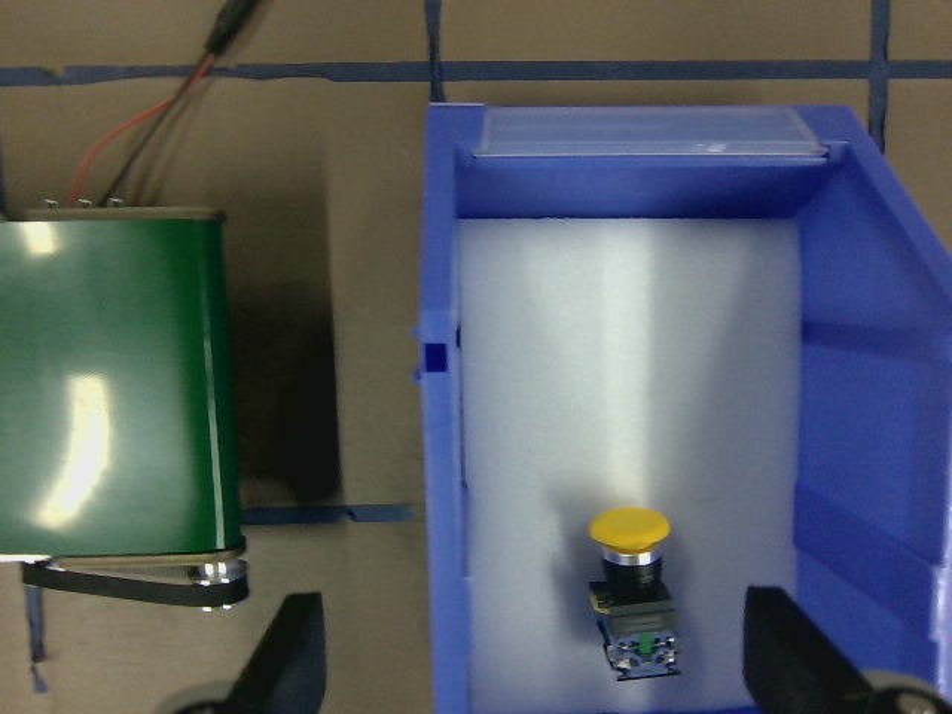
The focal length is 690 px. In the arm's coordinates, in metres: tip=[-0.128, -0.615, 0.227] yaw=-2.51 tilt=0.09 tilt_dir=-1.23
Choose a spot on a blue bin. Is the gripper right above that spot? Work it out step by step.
Blue bin: pixel (870, 509)
Going straight down, the gripper lands at: (494, 460)
Offset right in the picture ≈ 0.161 m
Offset up in the picture ≈ -0.016 m
Picture right, in the arm's axes = (cos(yaw), sin(yaw)) = (cos(-2.51), sin(-2.51)) = (-0.807, -0.590)
Picture up, in the arm's axes = (-sin(yaw), cos(yaw)) = (0.590, -0.807)
Move = offset right × picture right + offset up × picture up = 0.161 × (-0.807, -0.590) + (-0.016) × (0.590, -0.807) = (-0.139, -0.082) m
New position = tip + move = (-0.128, -0.615) + (-0.139, -0.082) = (-0.267, -0.697) m
Length of the move = √((-0.139)² + (-0.082)²) = 0.161 m
Lined up (within 0.02 m)? 0.161 ≥ 0.02, so no
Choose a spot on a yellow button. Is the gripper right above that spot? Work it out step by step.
Yellow button: pixel (629, 531)
Going straight down, the gripper lands at: (494, 460)
Offset right in the picture ≈ 0.064 m
Offset up in the picture ≈ -0.033 m
Picture right, in the arm's axes = (cos(yaw), sin(yaw)) = (cos(-2.51), sin(-2.51)) = (-0.807, -0.590)
Picture up, in the arm's axes = (-sin(yaw), cos(yaw)) = (0.590, -0.807)
Move = offset right × picture right + offset up × picture up = 0.064 × (-0.807, -0.590) + (-0.033) × (0.590, -0.807) = (-0.071, -0.011) m
New position = tip + move = (-0.128, -0.615) + (-0.071, -0.011) = (-0.199, -0.626) m
Length of the move = √((-0.071)² + (-0.011)²) = 0.072 m
Lined up (within 0.02 m)? 0.072 ≥ 0.02, so no
